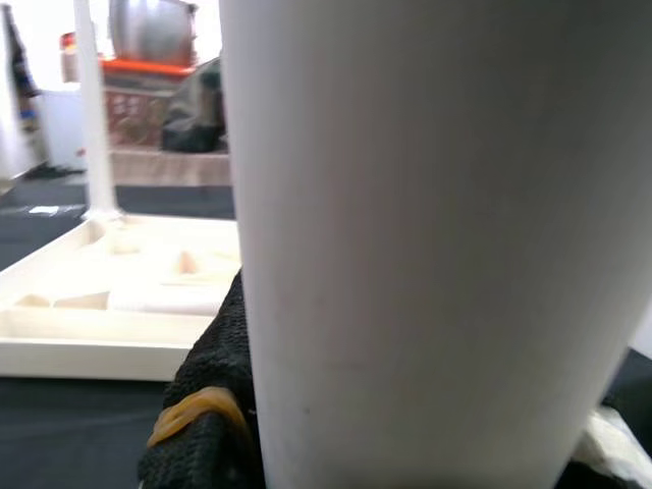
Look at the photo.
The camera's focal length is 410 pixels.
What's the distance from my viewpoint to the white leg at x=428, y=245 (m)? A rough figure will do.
roughly 0.05 m
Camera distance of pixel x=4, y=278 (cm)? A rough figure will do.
roughly 41 cm
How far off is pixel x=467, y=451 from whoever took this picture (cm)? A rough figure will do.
roughly 6 cm
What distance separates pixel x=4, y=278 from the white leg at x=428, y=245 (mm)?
roughly 488 mm
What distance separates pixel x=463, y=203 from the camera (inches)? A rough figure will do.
roughly 2 in
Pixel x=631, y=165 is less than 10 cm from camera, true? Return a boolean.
true
